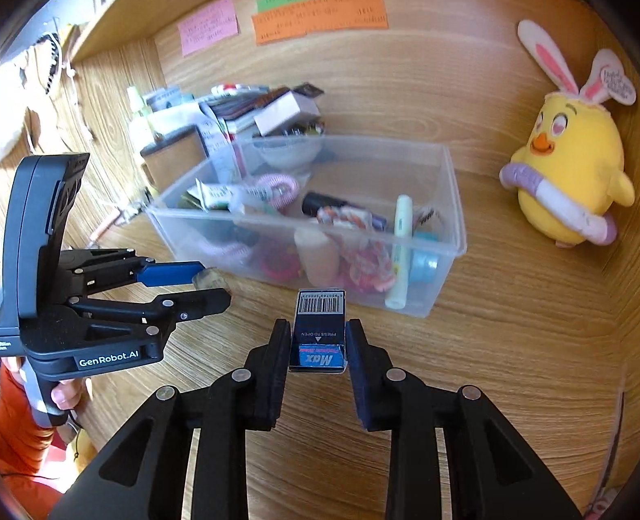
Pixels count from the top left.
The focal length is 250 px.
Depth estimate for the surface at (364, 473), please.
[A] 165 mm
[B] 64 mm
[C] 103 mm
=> [C] 103 mm
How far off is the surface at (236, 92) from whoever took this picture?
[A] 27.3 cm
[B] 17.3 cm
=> [A] 27.3 cm
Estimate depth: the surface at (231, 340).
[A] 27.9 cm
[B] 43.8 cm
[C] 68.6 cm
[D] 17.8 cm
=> [D] 17.8 cm
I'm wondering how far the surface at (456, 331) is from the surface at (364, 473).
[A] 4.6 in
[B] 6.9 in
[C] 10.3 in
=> [A] 4.6 in
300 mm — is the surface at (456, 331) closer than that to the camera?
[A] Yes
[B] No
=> [A] Yes
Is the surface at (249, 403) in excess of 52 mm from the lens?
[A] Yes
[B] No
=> [A] Yes
